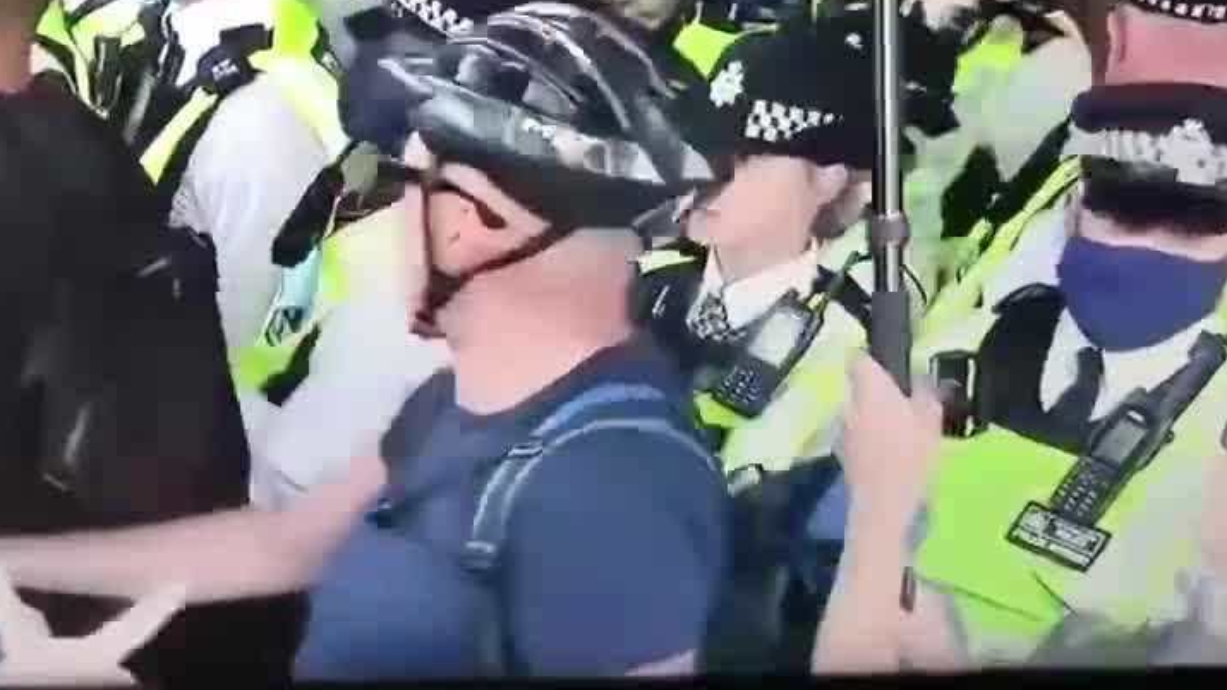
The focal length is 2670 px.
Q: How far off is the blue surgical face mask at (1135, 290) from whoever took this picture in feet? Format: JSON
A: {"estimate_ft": 8.5}
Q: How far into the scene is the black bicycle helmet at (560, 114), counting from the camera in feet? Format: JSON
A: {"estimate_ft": 8.2}
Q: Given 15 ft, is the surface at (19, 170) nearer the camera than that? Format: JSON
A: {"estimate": true}
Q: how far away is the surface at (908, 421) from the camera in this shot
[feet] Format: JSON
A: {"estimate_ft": 8.5}
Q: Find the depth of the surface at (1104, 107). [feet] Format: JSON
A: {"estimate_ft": 8.4}
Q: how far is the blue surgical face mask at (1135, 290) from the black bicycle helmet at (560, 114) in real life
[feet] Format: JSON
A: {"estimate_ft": 2.0}
